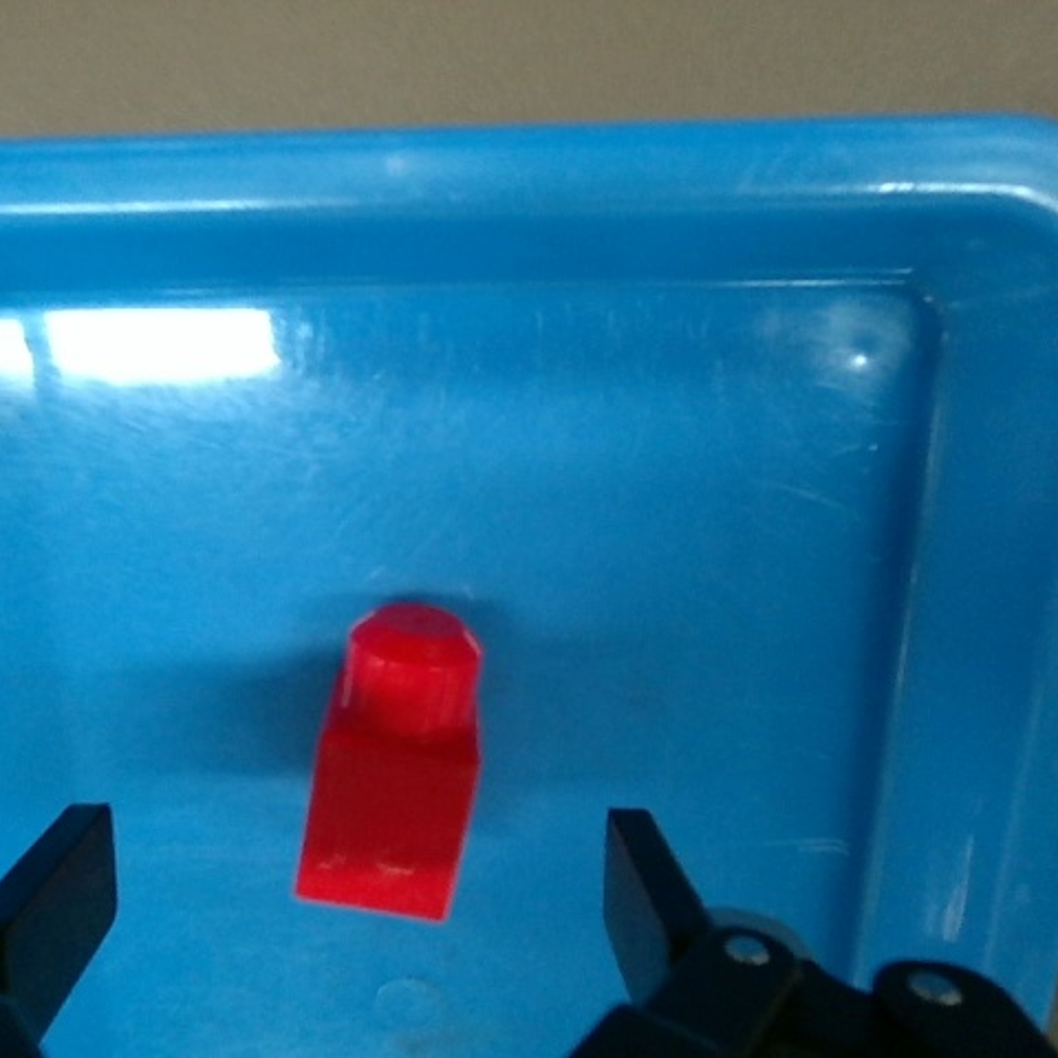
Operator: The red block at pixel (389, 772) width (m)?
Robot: 0.033
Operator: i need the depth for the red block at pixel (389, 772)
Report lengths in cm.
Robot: 17.1
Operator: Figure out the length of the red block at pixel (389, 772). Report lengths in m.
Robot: 0.065
